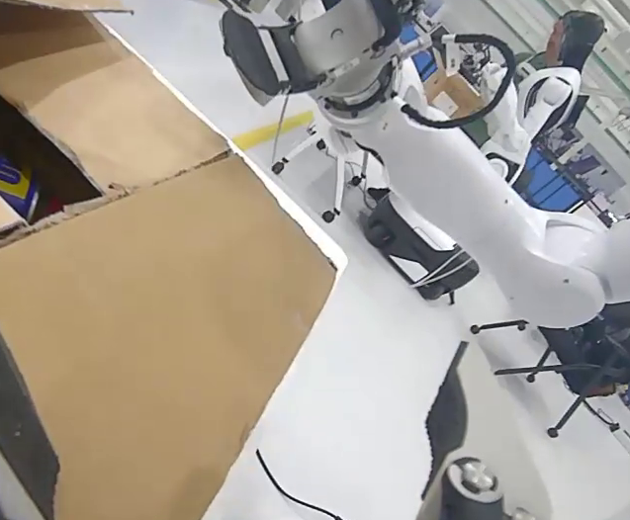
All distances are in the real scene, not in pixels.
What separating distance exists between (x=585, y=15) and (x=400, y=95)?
2.727 m

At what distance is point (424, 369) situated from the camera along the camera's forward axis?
2.437 m

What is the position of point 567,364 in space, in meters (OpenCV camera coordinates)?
(1.514, 0.644, 3.068)

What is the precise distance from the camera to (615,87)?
5914 mm

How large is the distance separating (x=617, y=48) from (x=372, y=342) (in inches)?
211.72

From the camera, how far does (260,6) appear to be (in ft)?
17.787

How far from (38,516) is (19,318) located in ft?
0.262

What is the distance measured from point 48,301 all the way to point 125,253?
1.86 inches

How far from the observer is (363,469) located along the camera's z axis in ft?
5.369

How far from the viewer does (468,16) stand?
20.326 ft

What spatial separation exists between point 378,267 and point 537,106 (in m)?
1.126

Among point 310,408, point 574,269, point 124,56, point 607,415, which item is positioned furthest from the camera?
point 607,415

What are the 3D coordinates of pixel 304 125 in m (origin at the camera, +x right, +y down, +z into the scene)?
(-0.093, -0.998, 3.732)

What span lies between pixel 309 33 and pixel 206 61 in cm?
324.7

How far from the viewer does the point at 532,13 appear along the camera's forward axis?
6.005m

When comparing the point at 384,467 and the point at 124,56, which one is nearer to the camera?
the point at 124,56

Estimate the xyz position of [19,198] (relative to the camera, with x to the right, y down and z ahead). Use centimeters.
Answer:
(-20.7, -4.6, 30.9)

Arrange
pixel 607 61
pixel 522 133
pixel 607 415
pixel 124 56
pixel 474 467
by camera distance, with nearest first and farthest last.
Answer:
1. pixel 474 467
2. pixel 124 56
3. pixel 522 133
4. pixel 607 415
5. pixel 607 61

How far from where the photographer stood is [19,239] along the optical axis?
15.7cm

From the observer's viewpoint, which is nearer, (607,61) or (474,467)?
(474,467)

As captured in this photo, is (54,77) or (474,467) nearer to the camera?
(474,467)

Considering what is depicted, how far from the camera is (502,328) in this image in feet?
11.566

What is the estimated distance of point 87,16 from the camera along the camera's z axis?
0.361 m
